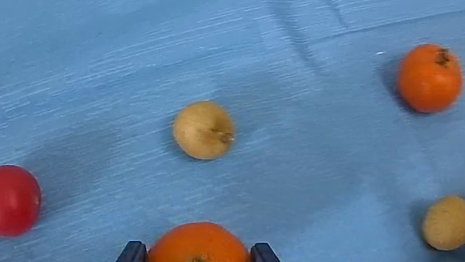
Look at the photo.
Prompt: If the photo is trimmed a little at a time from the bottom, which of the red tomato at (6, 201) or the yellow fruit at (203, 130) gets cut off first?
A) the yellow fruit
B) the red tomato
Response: B)

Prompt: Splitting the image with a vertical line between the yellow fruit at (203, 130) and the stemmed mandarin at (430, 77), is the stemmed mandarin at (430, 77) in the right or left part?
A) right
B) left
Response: A)

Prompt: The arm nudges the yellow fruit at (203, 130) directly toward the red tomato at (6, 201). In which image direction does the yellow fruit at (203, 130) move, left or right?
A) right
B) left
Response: B)

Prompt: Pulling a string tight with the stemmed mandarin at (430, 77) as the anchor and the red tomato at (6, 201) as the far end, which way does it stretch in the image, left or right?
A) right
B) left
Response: B)

